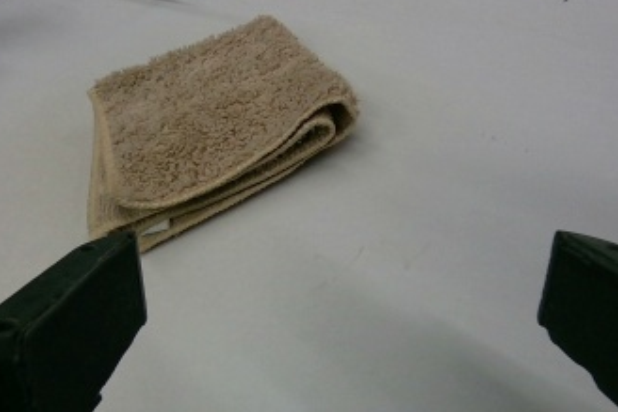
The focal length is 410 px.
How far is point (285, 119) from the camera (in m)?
0.192
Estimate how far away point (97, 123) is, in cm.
23.5
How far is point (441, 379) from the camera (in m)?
0.124
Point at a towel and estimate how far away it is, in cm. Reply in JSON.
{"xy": [215, 123], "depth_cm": 20.5}
